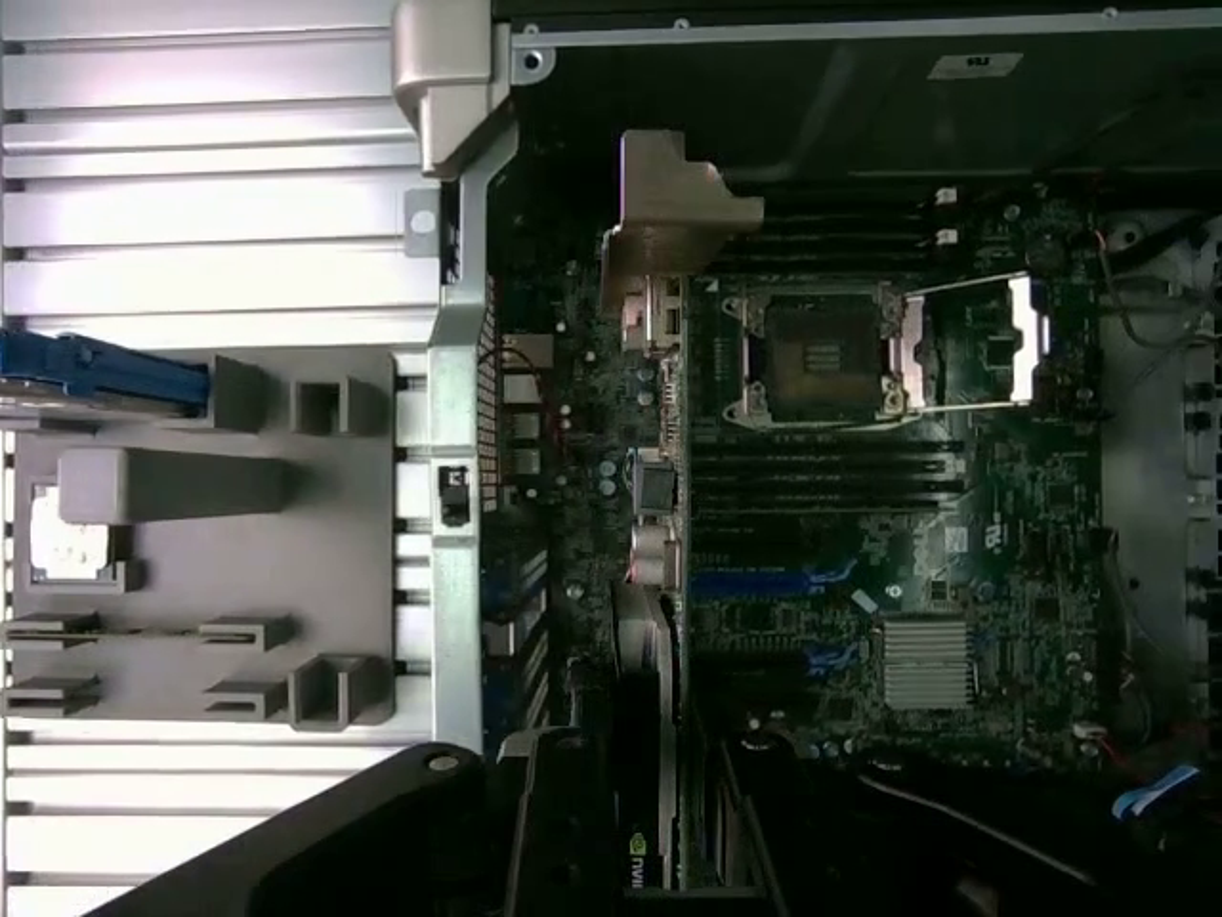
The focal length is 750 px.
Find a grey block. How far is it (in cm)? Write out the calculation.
Location: (111, 486)
Endpoints: (169, 519), (174, 452)
Apparent span = √((174 − 169)² + (519 − 452)²) = 67 px
True span ≈ 2.7 cm
Distance = focal length × true span ÷ apparent span = 750 × 2.7 ÷ 67 = 30.2 cm
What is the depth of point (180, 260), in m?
0.427
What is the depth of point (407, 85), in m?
0.251
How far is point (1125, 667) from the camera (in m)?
0.377
